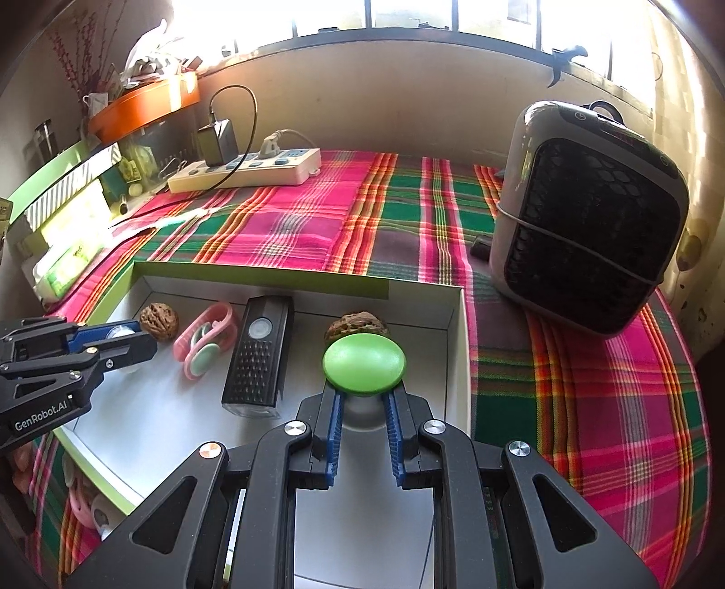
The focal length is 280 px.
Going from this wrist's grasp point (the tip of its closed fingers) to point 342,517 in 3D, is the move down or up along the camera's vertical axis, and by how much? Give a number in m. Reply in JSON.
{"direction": "down", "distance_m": 0.054}

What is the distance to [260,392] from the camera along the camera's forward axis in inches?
4.41

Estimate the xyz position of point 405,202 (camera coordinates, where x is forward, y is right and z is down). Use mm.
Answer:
(266, 46, -102)

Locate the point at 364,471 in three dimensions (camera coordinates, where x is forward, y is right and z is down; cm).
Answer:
(10.7, 0.2, 7.4)

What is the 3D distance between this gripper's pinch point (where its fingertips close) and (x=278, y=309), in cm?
5.7

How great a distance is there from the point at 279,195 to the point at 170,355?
0.697ft

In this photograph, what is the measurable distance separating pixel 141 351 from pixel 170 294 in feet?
0.23

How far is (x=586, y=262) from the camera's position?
11.2 centimetres

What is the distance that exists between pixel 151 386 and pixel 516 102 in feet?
1.81

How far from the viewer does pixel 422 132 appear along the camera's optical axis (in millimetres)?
393

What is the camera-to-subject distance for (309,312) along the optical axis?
16.4 cm

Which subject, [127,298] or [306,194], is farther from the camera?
[306,194]

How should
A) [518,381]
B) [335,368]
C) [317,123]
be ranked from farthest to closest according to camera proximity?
[317,123] → [518,381] → [335,368]

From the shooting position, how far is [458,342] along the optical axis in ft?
0.40

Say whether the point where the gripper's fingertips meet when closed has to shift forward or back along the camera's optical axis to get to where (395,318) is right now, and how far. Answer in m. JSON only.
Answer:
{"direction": "forward", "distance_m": 0.024}

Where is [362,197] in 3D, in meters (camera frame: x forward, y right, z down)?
(0.278, 0.002, -0.112)

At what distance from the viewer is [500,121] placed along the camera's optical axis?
33.5 cm

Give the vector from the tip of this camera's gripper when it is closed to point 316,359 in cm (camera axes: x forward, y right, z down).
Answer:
(1.8, -2.4, -0.7)

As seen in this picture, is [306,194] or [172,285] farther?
[306,194]

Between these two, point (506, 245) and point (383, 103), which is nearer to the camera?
point (506, 245)

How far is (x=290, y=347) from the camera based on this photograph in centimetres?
15.3

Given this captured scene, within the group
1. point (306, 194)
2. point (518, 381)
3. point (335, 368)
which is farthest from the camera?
point (306, 194)

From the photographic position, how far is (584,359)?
5.31 inches

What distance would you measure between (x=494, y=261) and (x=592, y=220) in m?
0.07

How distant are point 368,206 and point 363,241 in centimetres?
6.3

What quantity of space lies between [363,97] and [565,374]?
18.62 inches

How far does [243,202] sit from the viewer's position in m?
0.29
